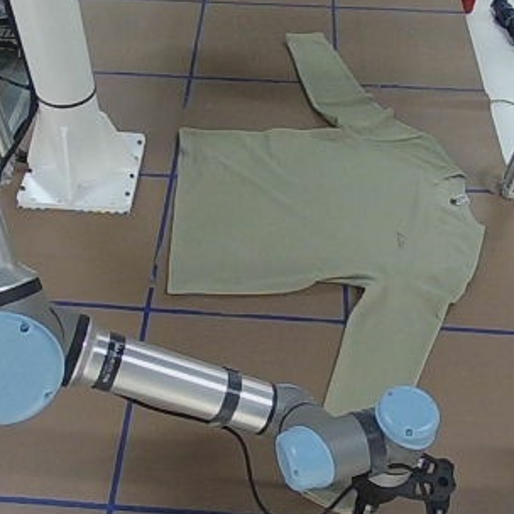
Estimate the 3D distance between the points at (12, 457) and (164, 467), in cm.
26.2
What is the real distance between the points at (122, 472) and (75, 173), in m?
0.695
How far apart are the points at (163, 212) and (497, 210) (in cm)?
75.7
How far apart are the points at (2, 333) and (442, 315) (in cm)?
91.2
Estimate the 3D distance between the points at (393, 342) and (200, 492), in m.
0.474
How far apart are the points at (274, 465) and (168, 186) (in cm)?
72.6
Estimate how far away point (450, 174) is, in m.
1.471
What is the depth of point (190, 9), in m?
1.915
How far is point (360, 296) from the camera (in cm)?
125.6
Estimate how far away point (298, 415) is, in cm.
80.7
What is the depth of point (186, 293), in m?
1.269
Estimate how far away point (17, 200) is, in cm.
141.6
